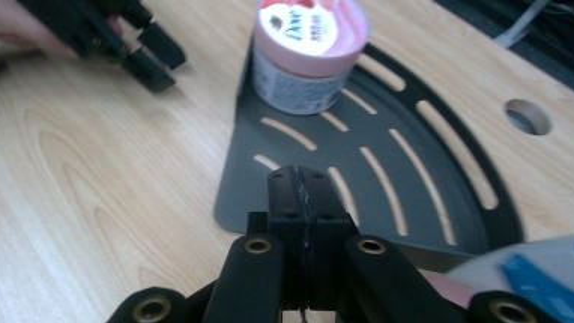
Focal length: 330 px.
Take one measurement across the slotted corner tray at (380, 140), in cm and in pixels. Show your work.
Physical size ≈ 21.8 cm
Edges: (235, 124), (498, 176)
Apparent size = sqrt((498 - 235)^2 + (176 - 124)^2) = 268 px
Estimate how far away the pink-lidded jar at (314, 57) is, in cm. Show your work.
Physical size ≈ 8.4 cm
Edges: (254, 57), (356, 57)
Apparent size = 356 - 254 = 102 px
Depth = focal length * physical size / apparent size = 330 * 8.4 / 102 = 27.2 cm
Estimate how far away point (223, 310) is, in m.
0.06
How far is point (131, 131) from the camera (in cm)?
28.0
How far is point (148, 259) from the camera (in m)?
0.23
